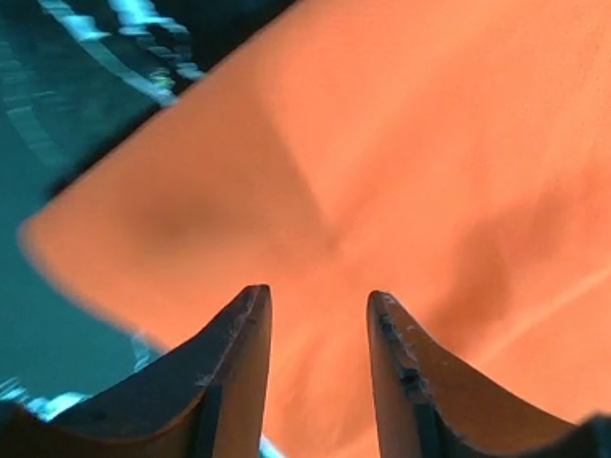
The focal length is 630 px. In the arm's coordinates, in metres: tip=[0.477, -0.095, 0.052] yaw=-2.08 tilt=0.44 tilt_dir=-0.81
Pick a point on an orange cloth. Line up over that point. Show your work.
Orange cloth: at (547, 121)
Spot straight below the gripper: (302, 236)
Offset right in the picture ~ 0.068 m
Offset up in the picture ~ 0.032 m
Picture right, in the arm's axes = (cos(yaw), sin(yaw)) = (cos(-2.08), sin(-2.08)) = (-0.487, -0.873)
Picture up, in the arm's axes = (-sin(yaw), cos(yaw)) = (0.873, -0.487)
Move = offset right * picture right + offset up * picture up = 0.068 * (-0.487, -0.873) + 0.032 * (0.873, -0.487) = (-0.005, -0.075) m
Goal = tip + move = (0.477, -0.095) + (-0.005, -0.075) = (0.472, -0.170) m
Length of the move = sqrt((-0.005)**2 + (-0.075)**2) = 0.075 m
Lined up already (within 0.02 m)? 0.075 >= 0.02, so no
